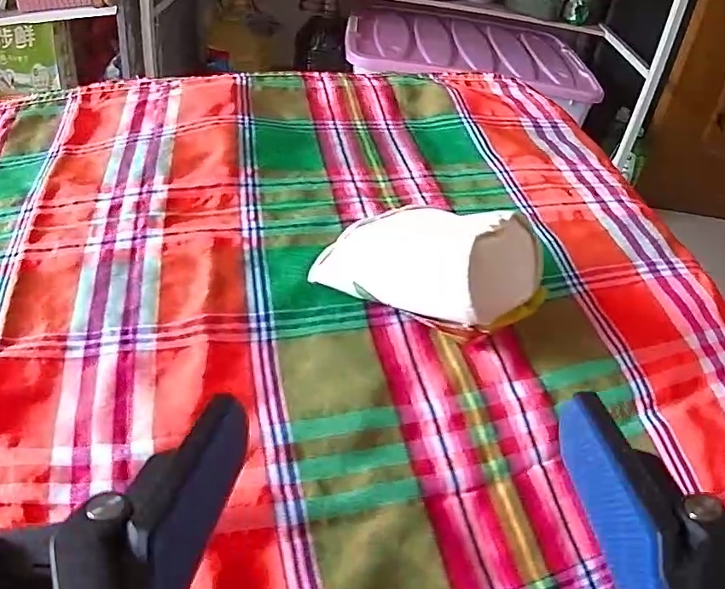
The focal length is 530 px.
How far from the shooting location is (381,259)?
0.208m

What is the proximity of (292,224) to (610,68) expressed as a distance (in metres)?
1.143

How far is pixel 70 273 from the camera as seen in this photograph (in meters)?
0.232

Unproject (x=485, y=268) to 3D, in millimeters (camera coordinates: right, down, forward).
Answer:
(45, -9, 187)

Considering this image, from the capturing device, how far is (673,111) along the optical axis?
102.1cm

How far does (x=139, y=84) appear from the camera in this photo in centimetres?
35.3

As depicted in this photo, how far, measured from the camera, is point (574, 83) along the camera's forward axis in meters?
0.942

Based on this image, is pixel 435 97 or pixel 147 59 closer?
pixel 435 97

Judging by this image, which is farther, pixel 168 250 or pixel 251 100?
pixel 251 100

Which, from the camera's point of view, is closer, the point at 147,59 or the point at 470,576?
the point at 470,576

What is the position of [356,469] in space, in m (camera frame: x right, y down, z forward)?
(-0.003, 0.064, 0.186)

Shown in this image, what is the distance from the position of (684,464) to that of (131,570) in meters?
0.216

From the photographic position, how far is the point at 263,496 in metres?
0.174

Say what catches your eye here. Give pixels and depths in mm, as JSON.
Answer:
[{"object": "crumpled wrapper", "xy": [439, 265], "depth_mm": 185}, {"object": "plaid tablecloth", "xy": [85, 274], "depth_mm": 233}]

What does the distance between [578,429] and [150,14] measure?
992 millimetres

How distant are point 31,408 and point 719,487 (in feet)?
0.959

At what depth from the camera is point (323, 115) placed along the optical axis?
1.152ft

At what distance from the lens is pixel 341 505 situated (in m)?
0.176
